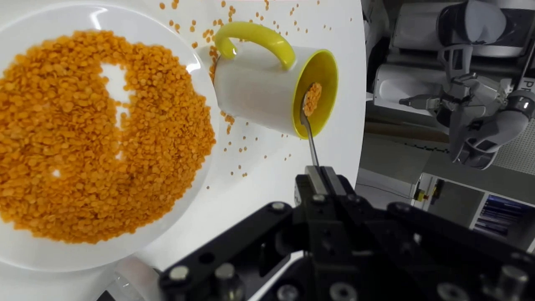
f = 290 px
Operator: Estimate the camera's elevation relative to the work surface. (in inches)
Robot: It's 8.4 inches up.
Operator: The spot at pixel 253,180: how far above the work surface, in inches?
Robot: It's 0.0 inches up.
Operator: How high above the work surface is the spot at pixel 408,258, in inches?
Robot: It's 8.2 inches up.
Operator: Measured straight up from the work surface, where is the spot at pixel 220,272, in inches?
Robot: Its height is 6.6 inches.
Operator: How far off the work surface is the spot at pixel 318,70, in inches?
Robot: It's 3.1 inches up.
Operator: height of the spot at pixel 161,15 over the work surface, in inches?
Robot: Its height is 0.0 inches.
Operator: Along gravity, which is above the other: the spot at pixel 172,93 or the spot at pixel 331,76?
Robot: The spot at pixel 331,76 is higher.
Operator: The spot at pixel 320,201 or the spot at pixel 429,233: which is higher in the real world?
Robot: It's the spot at pixel 429,233.
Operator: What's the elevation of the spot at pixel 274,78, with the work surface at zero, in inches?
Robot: Its height is 2.9 inches.
